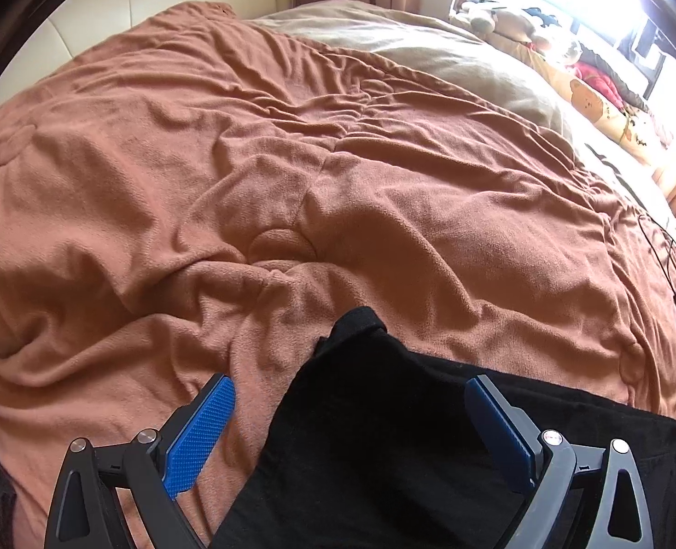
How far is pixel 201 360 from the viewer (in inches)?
6.39

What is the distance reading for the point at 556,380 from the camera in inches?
6.56

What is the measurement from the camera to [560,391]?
0.16 meters

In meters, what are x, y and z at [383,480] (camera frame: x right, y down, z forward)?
(0.024, 0.109, 0.119)

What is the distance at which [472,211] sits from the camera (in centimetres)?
23.0

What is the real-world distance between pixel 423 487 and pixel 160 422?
16.9 cm

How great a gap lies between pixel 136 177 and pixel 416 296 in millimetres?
235

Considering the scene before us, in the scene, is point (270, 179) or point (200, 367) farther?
point (270, 179)

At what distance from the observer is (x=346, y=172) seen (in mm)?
243

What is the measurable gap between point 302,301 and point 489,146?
340mm

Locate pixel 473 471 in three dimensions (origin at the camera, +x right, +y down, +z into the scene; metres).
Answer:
(0.078, 0.113, 0.120)

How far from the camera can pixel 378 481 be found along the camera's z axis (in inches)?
4.71

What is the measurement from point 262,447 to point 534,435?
0.457 feet

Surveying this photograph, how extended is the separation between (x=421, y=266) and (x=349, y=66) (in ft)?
1.30

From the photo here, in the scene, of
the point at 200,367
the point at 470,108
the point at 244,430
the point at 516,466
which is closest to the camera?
the point at 516,466

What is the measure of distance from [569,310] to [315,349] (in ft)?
0.76

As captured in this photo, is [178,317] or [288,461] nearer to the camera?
[288,461]

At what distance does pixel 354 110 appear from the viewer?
0.35 m

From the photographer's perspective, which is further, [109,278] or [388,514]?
[109,278]

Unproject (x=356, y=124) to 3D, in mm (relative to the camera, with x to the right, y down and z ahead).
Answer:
(22, -193, 324)

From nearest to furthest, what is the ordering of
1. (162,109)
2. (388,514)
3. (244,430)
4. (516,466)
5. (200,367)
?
(516,466) → (388,514) → (244,430) → (200,367) → (162,109)

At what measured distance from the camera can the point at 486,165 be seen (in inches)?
10.84

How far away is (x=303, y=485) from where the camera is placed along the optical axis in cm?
11.8
